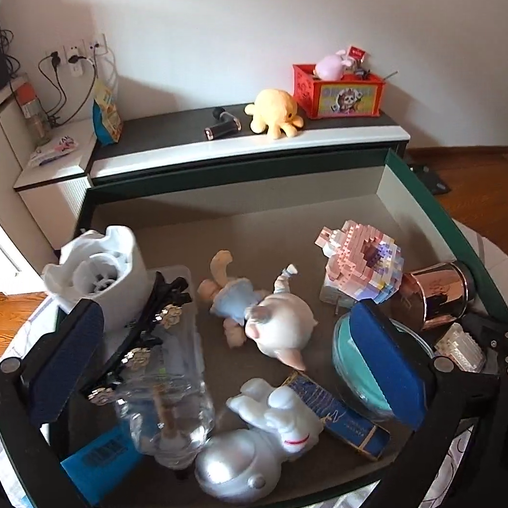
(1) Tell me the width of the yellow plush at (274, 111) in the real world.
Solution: It measures about 18.1 cm.
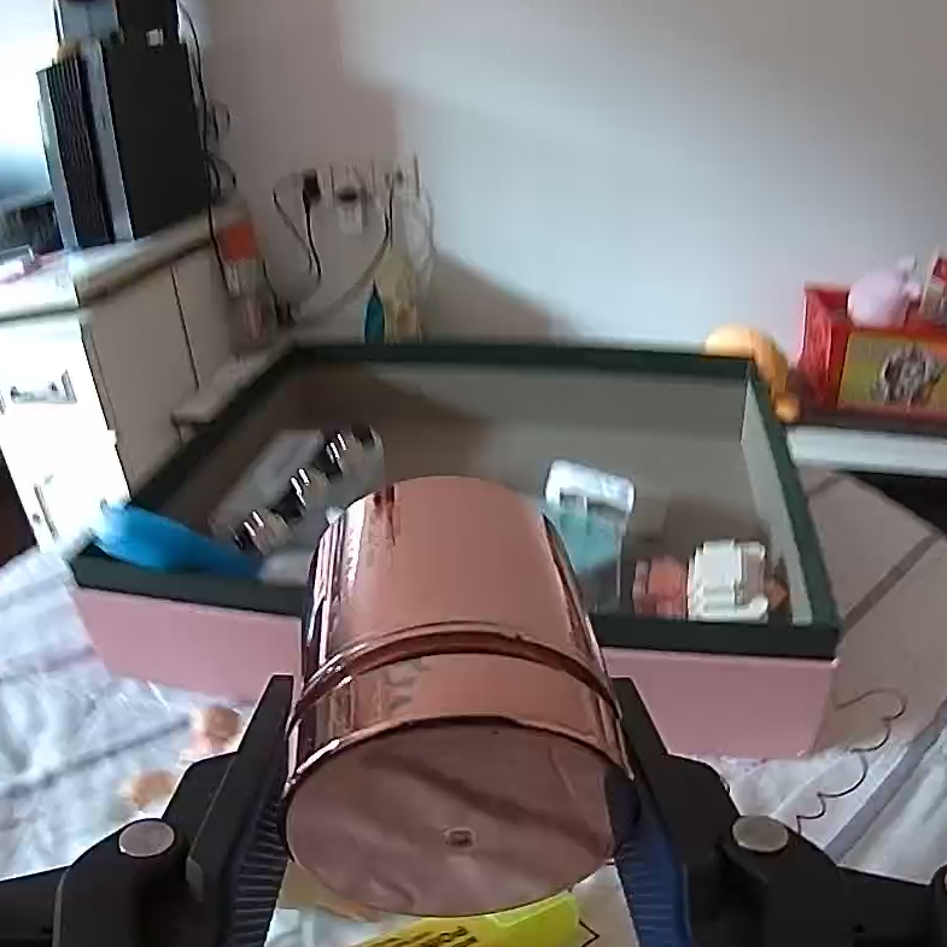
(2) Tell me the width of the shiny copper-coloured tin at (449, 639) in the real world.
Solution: It measures about 4.1 cm.
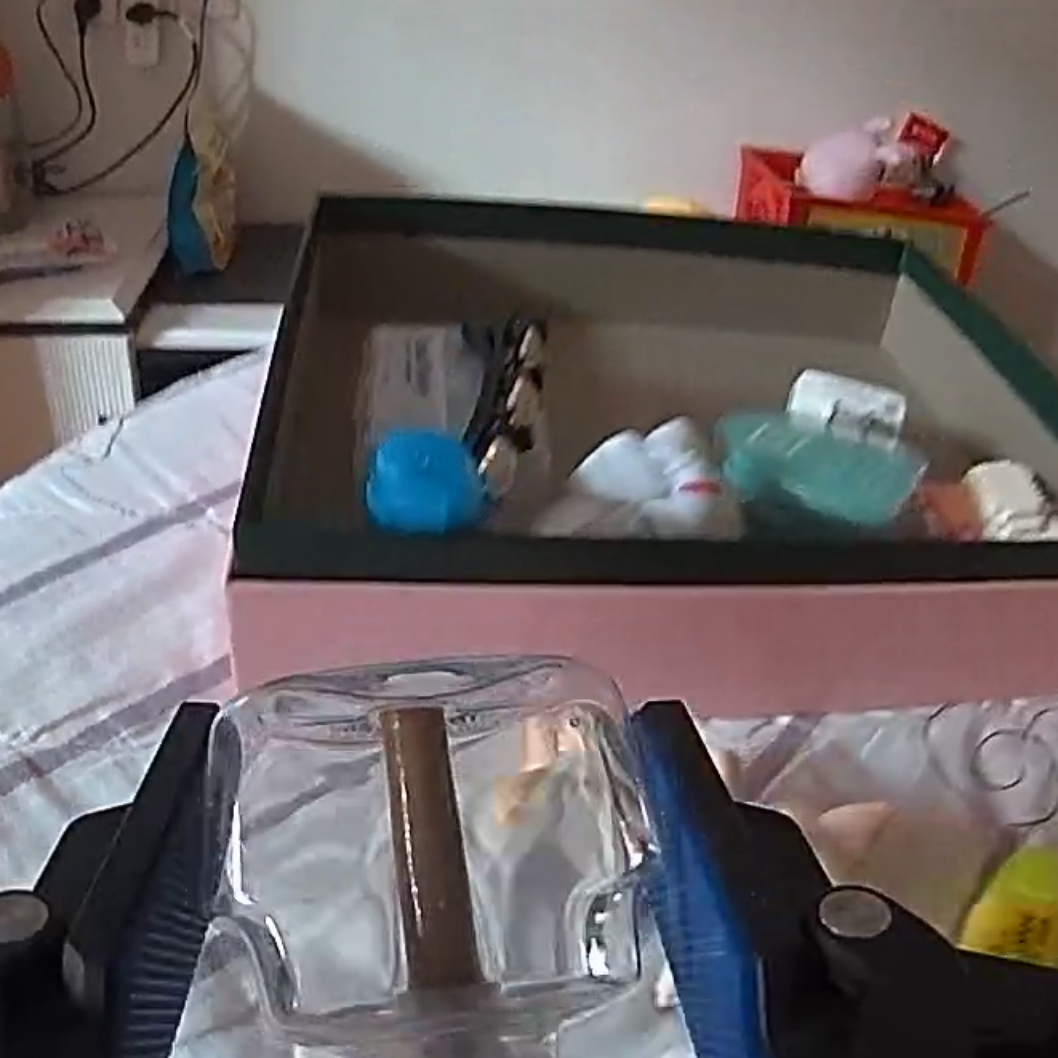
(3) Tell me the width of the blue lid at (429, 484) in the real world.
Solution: It measures about 2.6 cm.
